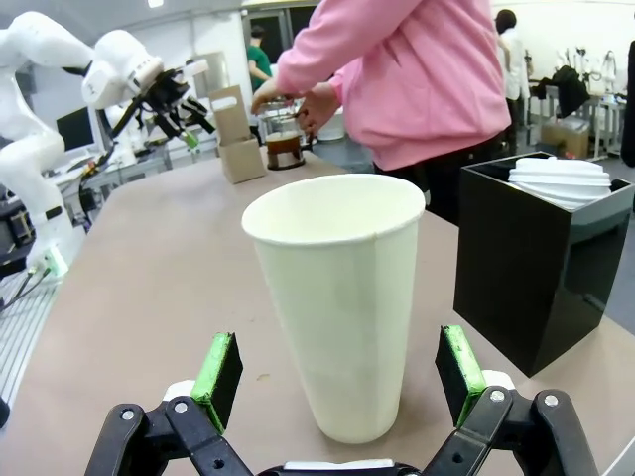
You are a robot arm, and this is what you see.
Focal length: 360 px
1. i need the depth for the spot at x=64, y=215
The spot at x=64, y=215 sits about 32.7 in away.
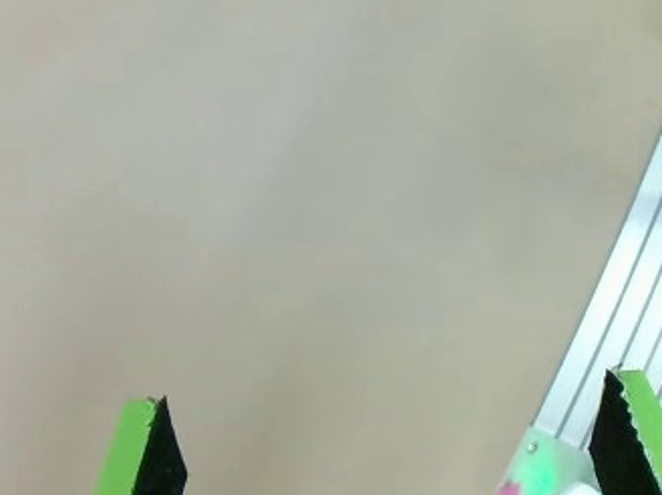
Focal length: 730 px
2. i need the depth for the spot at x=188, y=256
The spot at x=188, y=256 sits about 13.9 in away.
